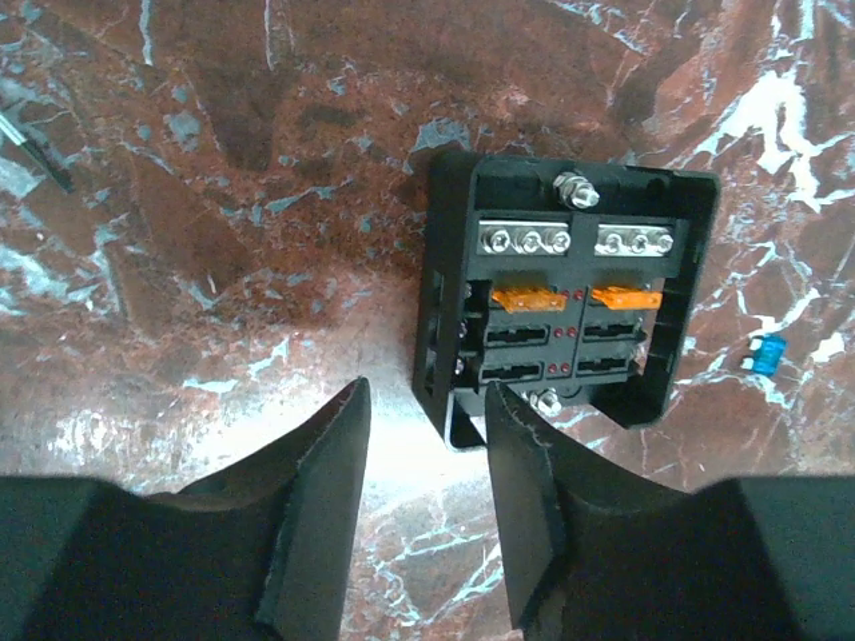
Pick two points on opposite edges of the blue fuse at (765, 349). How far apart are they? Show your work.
Actual size ≈ 1.9 cm
Edges: (756, 373), (771, 335)
Apparent size = √((771 − 756)² + (373 − 335)²) = 41 px
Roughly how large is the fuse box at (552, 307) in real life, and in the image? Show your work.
Actual size ≈ 9.1 cm
Edges: (421, 297), (688, 319)
Apparent size = √((688 − 421)² + (319 − 297)²) = 268 px
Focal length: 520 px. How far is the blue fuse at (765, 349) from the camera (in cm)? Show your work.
Depth = focal length × actual size ÷ apparent size = 520 × 1.9 ÷ 41 = 24.1 cm
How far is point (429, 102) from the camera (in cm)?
15.3
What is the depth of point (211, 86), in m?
0.133
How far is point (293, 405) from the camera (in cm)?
17.0
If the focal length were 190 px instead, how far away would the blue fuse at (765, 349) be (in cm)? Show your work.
Depth = focal length × actual size ÷ apparent size = 190 × 1.9 ÷ 41 = 8.8 cm
